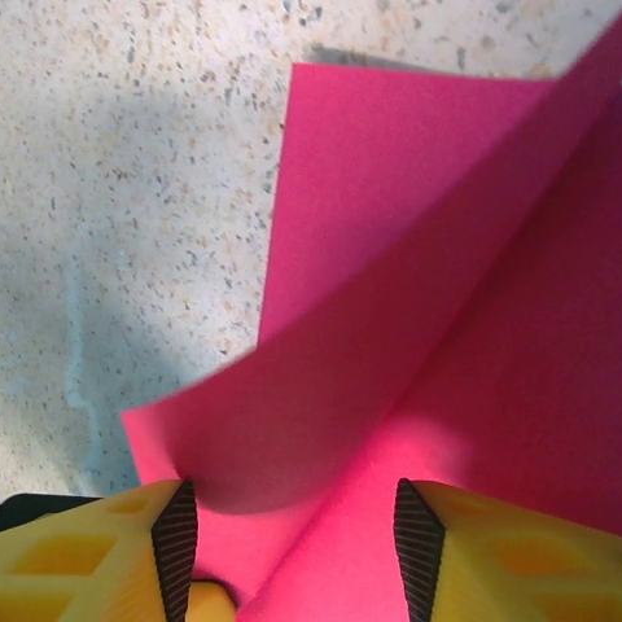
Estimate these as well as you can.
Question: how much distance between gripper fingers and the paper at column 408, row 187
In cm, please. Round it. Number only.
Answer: 6

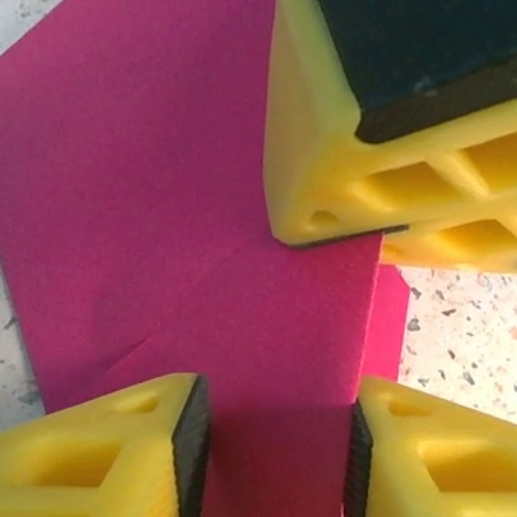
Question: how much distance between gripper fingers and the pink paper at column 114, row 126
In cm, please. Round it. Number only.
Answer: 7

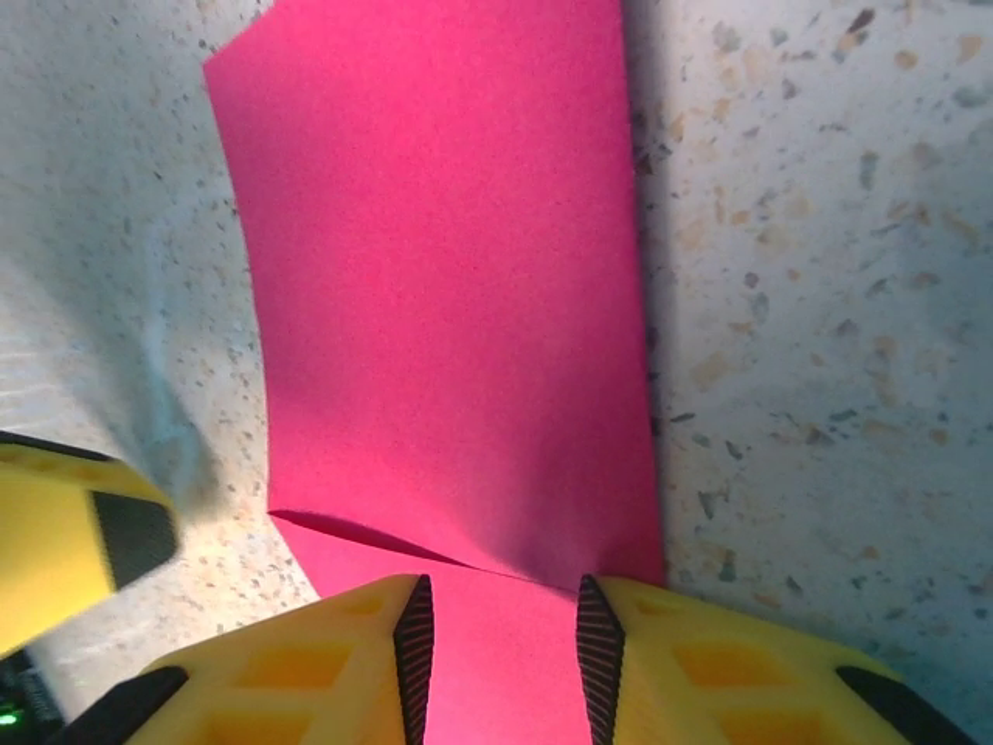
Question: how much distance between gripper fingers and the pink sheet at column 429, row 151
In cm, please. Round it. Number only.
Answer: 7

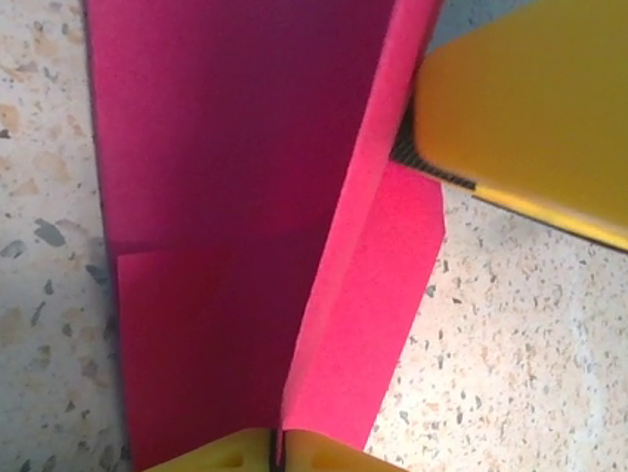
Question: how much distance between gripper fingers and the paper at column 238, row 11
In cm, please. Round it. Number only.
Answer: 8

